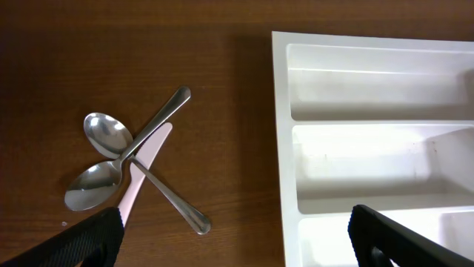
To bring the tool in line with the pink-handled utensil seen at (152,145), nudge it left.
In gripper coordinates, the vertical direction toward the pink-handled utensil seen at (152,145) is down.
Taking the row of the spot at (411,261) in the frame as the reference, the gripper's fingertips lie above it.
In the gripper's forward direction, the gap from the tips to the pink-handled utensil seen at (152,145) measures 7.4 in.
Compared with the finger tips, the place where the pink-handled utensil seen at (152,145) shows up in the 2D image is higher.
